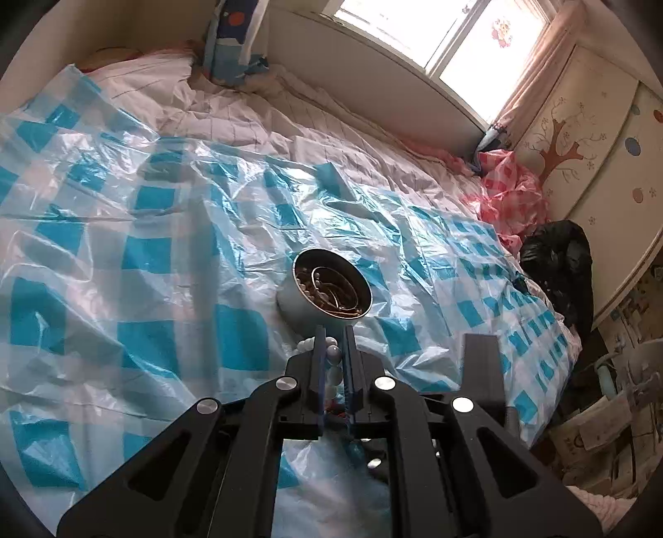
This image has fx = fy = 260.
- What depth does the camera see the tin at 332,289 at? (in inches) Round it. Leave out the unit.
= 12
- What depth does the camera see the spot at 451,147 at? (in inches) Round it. Leave out the unit.
= 49
- What depth does the camera see the spot at 329,193 at? (in inches) Round it. Leave out the unit.
= 20
- What depth does the camera see the spot at 288,164 at? (in inches) Round it. Leave out the unit.
= 20
